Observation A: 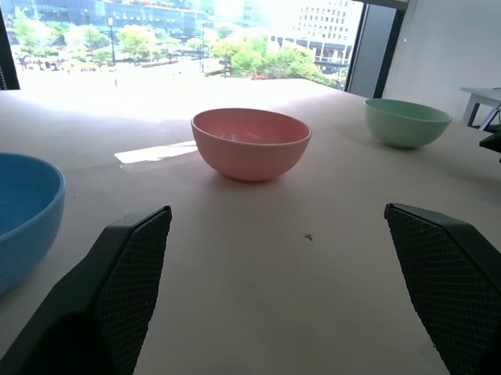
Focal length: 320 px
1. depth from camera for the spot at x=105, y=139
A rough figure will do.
About 42 cm.
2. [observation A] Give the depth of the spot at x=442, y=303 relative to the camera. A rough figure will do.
That's 7 cm.
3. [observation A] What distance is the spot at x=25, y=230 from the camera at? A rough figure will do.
It's 16 cm away.
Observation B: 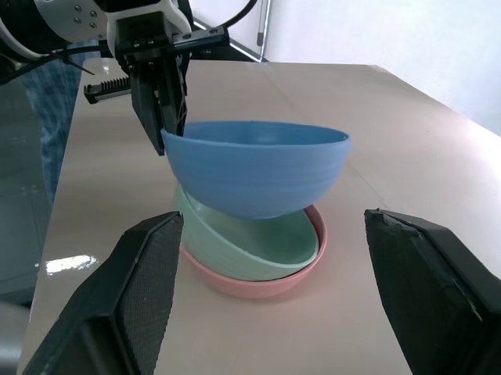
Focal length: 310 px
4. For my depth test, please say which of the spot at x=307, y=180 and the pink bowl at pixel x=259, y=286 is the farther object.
That would be the pink bowl at pixel x=259, y=286.
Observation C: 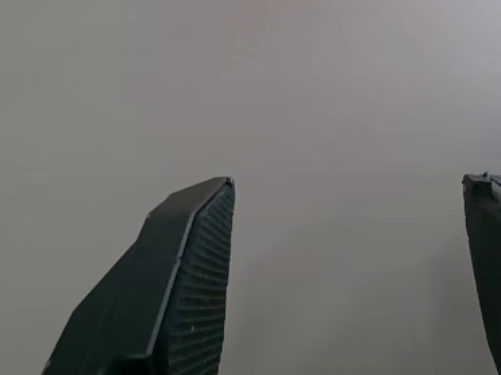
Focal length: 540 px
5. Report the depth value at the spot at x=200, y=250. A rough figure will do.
It's about 8 cm away.
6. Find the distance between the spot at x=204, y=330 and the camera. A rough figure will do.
8 cm or so.
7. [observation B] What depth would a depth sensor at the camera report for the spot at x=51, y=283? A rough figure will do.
I'd say 26 cm.
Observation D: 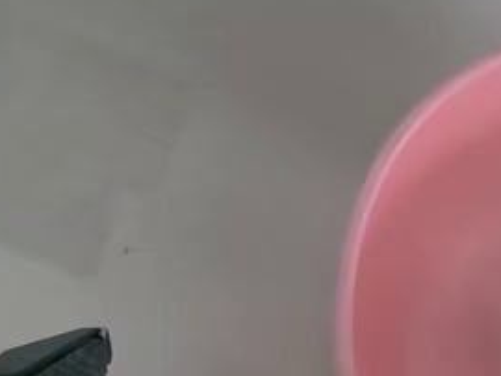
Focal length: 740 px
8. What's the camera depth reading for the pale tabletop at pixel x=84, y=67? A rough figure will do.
Somewhere near 18 cm.
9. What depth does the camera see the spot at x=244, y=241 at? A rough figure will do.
The spot at x=244, y=241 sits about 17 cm away.
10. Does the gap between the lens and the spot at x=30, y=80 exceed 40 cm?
Nope.
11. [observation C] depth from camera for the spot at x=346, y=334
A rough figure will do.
Depth: 8 cm.
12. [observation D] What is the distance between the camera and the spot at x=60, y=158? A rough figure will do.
That's 17 cm.
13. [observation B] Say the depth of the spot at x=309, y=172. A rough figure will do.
The spot at x=309, y=172 sits about 18 cm away.
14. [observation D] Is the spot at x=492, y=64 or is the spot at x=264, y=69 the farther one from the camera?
The more distant is the spot at x=264, y=69.
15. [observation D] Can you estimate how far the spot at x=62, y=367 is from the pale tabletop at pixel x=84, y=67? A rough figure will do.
It's about 11 cm.
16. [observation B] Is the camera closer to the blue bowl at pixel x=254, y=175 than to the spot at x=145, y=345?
Nope.
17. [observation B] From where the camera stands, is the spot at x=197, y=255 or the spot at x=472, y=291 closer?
Looks like the spot at x=472, y=291.
